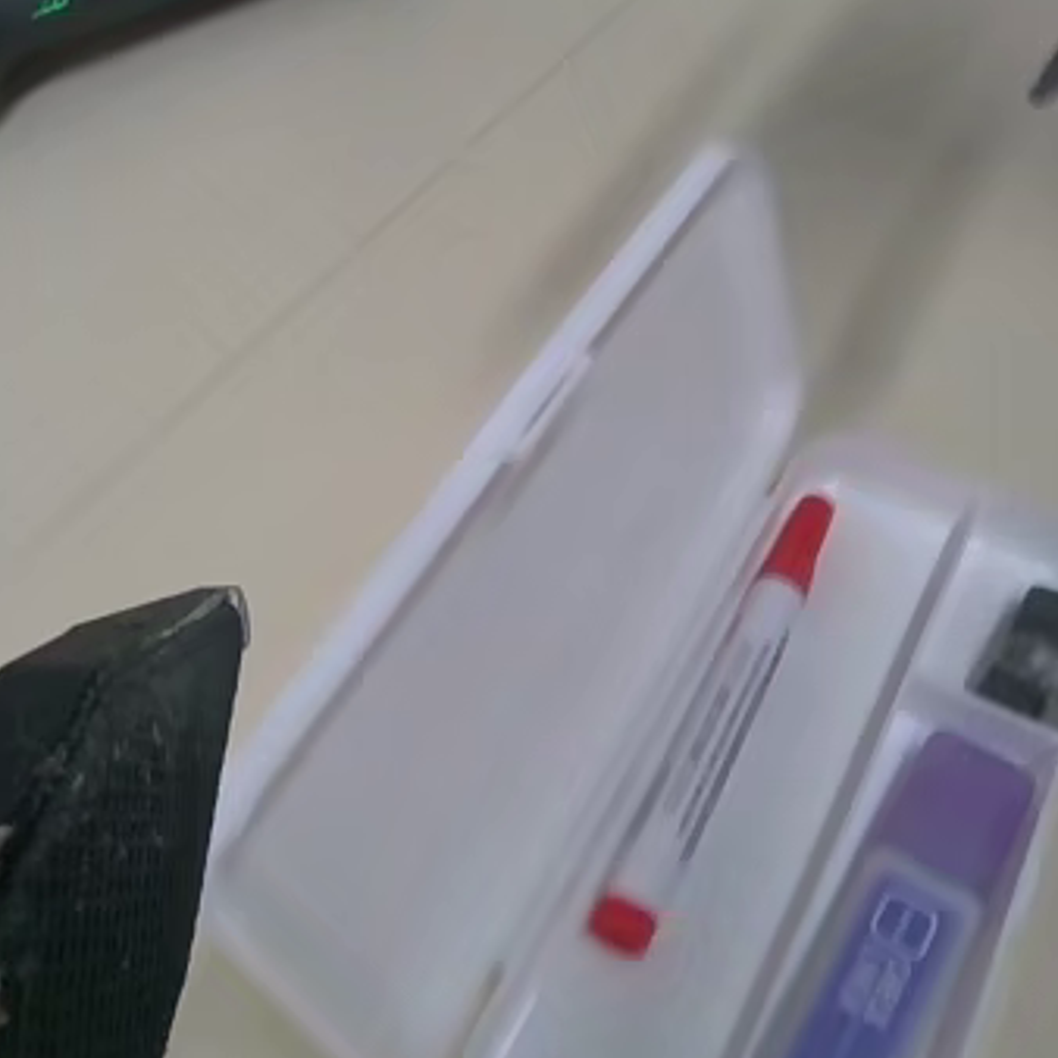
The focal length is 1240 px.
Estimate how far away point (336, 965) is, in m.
0.203
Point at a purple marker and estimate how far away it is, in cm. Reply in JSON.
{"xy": [943, 837], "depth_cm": 25.6}
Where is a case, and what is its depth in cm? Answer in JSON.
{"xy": [427, 809], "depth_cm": 21.8}
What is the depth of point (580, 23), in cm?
46.0
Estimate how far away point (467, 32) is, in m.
0.457
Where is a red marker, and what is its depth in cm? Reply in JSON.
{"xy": [665, 837], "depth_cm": 26.1}
